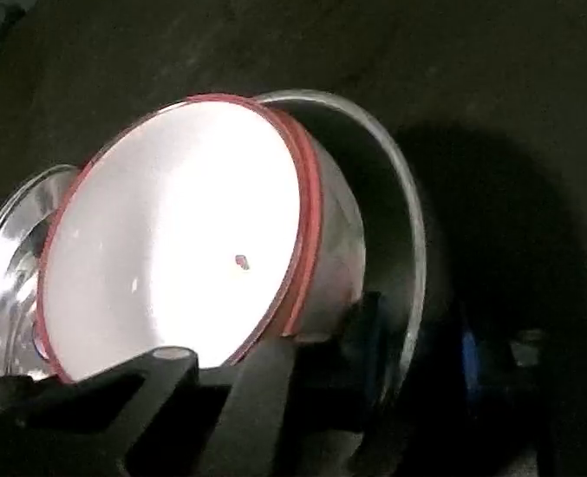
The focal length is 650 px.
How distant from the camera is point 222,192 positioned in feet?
0.543

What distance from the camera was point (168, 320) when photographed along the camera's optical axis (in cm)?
17.0

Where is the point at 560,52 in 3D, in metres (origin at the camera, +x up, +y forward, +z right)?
(0.059, 0.187, 0.085)

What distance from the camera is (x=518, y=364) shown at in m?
0.095

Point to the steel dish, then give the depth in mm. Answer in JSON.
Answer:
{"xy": [401, 197], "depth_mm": 136}

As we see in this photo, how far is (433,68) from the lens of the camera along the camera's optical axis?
220 mm

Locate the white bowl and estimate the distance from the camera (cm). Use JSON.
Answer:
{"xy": [167, 240], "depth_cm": 17.6}

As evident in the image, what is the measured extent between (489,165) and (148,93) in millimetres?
224

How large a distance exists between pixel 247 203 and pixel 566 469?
11.1 centimetres

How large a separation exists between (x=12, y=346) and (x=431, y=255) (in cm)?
27.2

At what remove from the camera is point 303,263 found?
0.126m

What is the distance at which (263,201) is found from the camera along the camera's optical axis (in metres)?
0.155

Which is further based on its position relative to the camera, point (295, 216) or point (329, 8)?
point (329, 8)

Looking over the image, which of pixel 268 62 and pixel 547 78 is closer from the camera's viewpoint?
pixel 547 78

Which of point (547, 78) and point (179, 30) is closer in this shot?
point (547, 78)

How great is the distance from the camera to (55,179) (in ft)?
1.013

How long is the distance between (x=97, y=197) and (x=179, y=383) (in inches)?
3.92

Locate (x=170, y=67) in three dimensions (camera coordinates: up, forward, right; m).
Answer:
(0.093, 0.349, -0.071)

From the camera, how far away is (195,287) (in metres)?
0.169
